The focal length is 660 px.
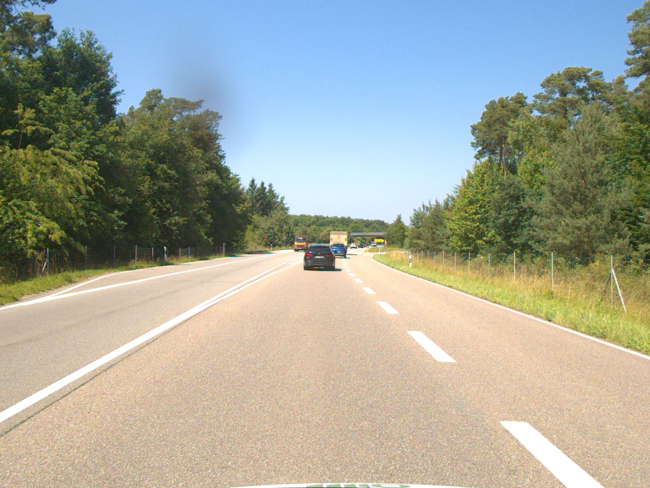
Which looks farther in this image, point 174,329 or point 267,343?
point 174,329

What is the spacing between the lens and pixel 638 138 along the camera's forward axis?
142ft

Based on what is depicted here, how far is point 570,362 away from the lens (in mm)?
8935

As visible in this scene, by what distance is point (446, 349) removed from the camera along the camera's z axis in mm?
9699

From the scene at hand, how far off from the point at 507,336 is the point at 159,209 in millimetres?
56164

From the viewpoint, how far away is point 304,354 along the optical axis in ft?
29.7

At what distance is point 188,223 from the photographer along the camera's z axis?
2634 inches

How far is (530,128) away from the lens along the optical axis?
54040 millimetres

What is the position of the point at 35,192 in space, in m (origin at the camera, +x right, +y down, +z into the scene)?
(-13.98, -2.36, 31.56)

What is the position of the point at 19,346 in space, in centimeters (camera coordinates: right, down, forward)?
(-429, 136, 919)

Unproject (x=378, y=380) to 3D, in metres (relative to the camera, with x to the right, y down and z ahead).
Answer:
(0.60, 1.46, 7.39)

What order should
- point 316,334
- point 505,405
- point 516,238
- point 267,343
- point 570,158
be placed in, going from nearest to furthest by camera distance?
point 505,405 → point 267,343 → point 316,334 → point 570,158 → point 516,238

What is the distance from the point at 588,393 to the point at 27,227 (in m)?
27.5

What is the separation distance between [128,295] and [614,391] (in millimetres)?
13734

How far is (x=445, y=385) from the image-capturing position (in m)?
7.14

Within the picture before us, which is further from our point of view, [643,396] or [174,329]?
[174,329]

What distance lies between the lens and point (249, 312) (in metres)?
14.4

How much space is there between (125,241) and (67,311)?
123 ft

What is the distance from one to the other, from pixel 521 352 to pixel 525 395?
3.05 m

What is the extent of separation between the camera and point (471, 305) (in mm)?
17158

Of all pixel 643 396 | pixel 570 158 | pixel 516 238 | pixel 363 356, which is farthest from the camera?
pixel 516 238

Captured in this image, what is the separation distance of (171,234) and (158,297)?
161 ft
